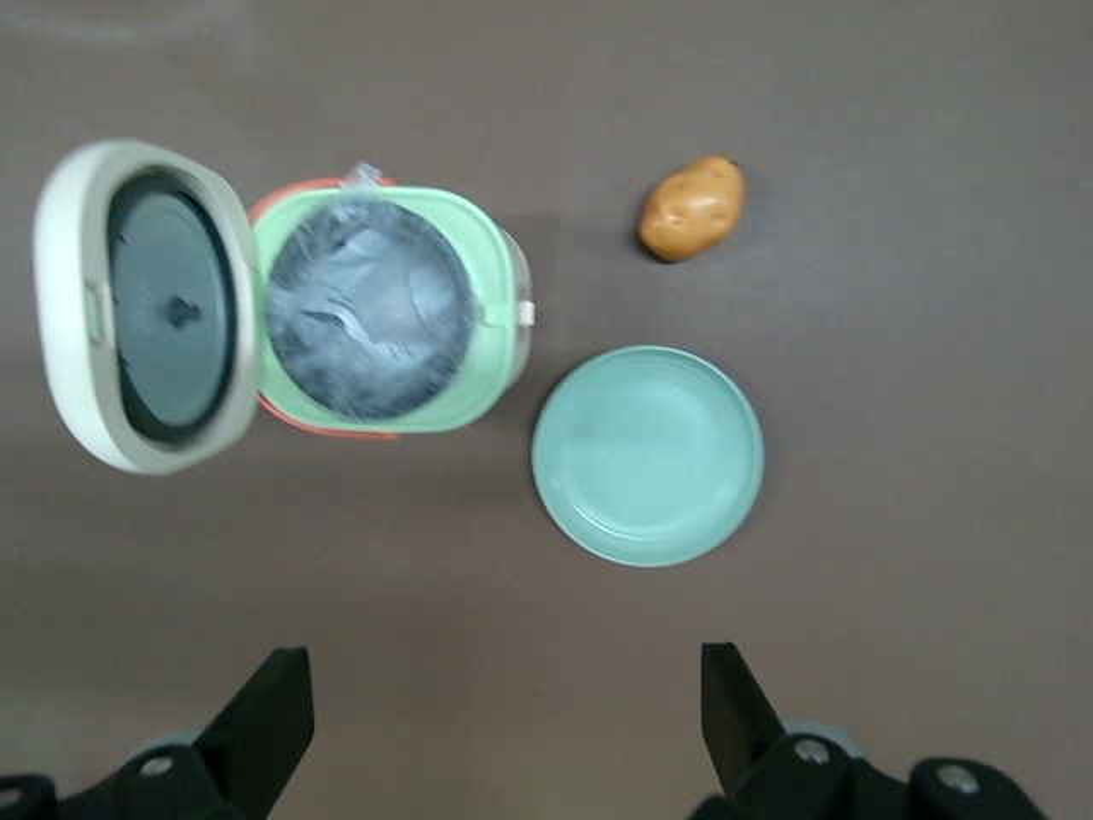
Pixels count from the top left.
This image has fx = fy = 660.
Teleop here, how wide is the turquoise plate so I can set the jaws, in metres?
0.201 meters
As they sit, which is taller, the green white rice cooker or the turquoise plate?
the green white rice cooker
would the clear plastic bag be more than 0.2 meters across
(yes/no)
no
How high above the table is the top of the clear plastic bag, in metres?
0.190 meters
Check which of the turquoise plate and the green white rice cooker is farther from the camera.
the turquoise plate
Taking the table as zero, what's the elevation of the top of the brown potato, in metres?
0.055 meters
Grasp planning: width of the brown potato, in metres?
0.089 meters
